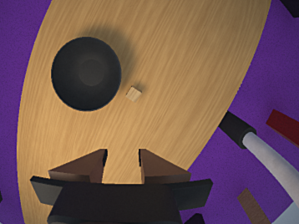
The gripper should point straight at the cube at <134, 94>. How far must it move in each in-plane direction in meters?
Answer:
Slide 0.012 meters to the right and 0.007 meters up.
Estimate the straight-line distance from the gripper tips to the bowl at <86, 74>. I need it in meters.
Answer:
That's about 0.324 meters.
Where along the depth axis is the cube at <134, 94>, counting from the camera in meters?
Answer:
Depth: 0.395 meters.
